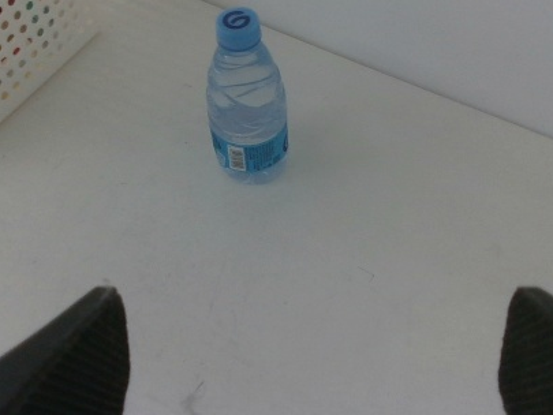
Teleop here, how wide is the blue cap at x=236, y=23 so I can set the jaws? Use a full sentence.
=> To grasp the blue cap at x=236, y=23, the gripper must open about 1.2 in.
